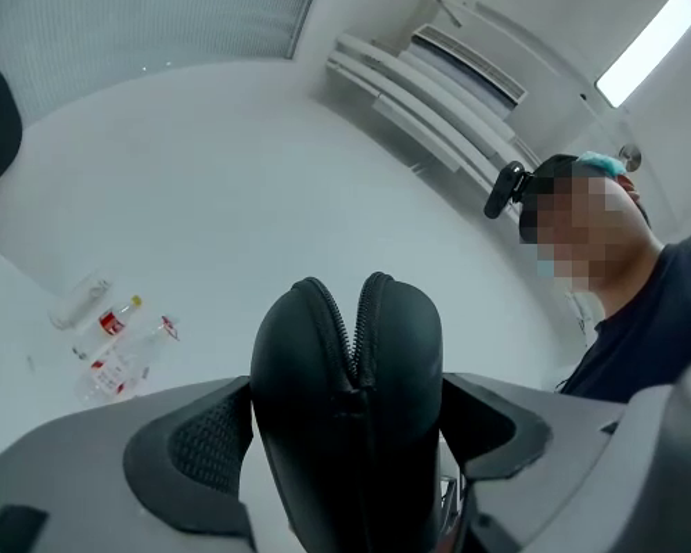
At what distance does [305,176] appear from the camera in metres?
0.946

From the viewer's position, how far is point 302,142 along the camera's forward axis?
1.098m

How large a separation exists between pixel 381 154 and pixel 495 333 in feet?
4.567

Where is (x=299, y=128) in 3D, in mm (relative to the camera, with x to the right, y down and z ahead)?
(-301, -966, 1176)

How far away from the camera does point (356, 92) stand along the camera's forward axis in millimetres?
1739

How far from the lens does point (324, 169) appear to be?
1032mm

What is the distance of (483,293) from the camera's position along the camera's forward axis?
3.515 feet

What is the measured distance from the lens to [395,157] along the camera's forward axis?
4.811 ft

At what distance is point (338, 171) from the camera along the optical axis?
1.072 m

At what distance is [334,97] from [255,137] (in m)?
1.305

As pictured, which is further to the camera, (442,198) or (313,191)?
(442,198)

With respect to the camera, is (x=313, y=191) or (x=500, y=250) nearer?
(x=313, y=191)

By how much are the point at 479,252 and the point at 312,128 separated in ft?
4.668

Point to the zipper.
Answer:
(352, 338)

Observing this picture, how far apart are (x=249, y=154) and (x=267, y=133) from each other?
0.266 m

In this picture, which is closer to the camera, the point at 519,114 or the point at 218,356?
the point at 218,356

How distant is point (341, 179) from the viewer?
3.422ft

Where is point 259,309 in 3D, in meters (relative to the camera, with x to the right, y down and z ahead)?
(-0.253, 0.098, 0.588)
